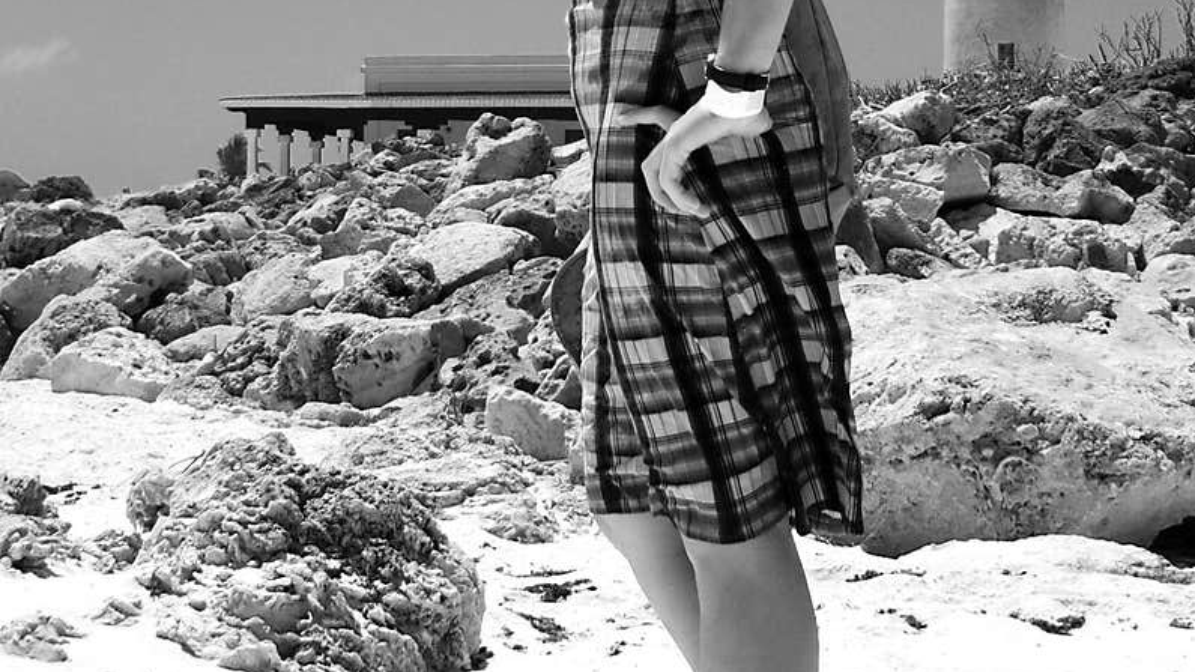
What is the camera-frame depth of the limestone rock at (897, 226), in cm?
636.7
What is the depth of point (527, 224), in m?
6.961
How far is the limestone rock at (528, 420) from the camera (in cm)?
485.5
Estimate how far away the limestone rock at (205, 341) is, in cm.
664.5
